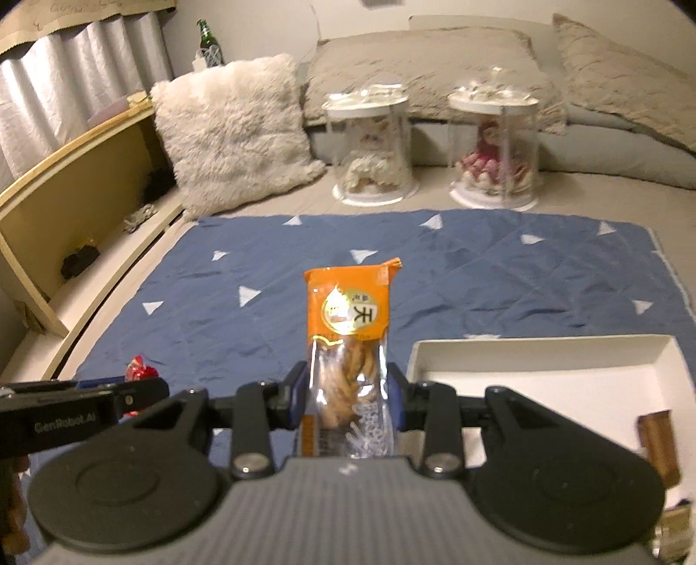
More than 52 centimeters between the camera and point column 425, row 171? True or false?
true
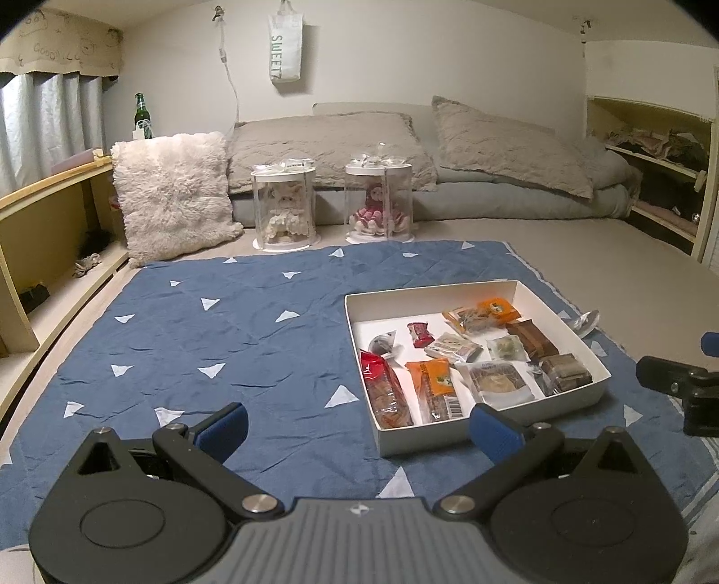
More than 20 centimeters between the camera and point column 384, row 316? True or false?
true
